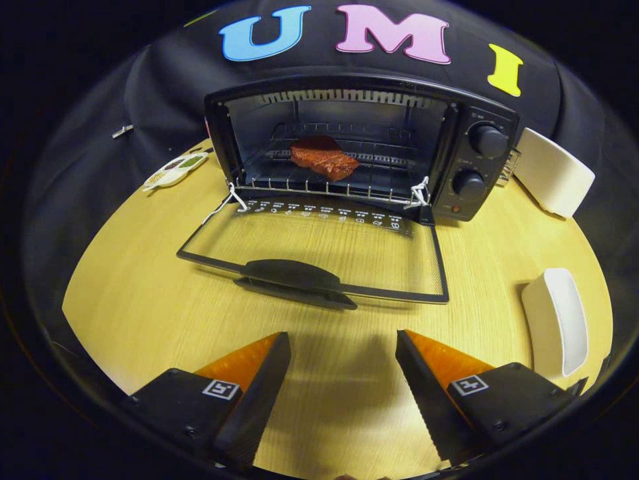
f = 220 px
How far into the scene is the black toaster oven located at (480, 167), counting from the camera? It's 17.2 cm away.
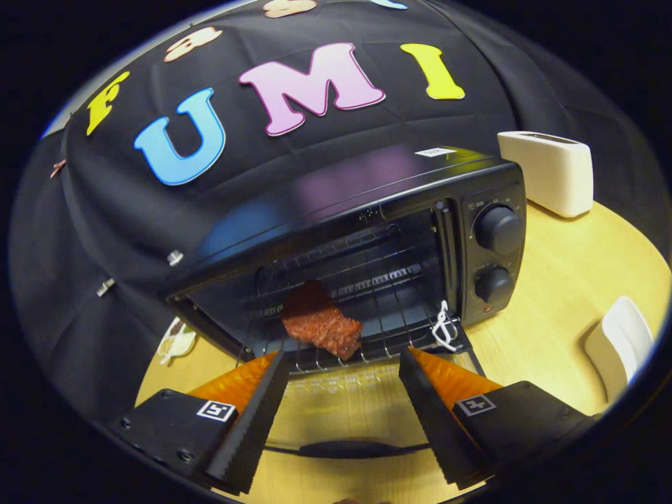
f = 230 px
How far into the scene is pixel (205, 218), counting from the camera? It's 63.7 cm away.
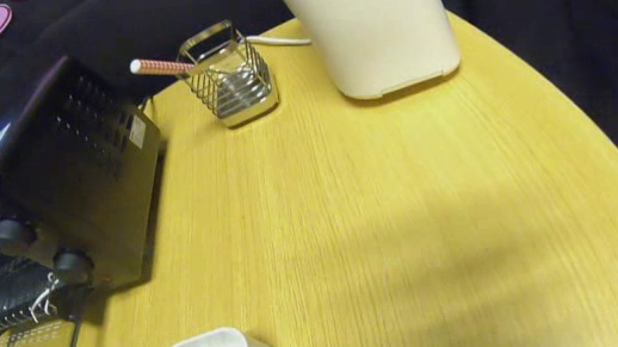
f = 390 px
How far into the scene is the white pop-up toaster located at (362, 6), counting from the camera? It's 28.2 cm away.
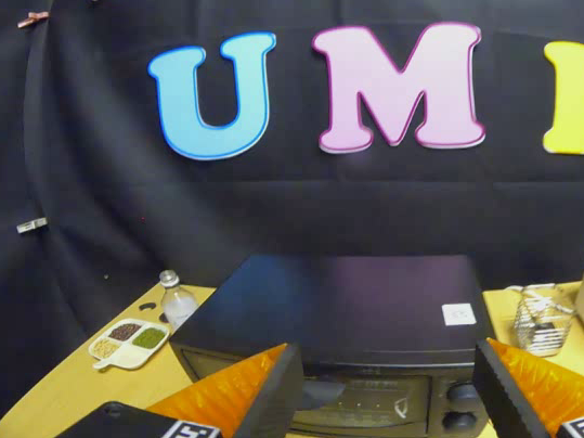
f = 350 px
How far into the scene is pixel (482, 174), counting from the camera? It's 69.2 cm away.
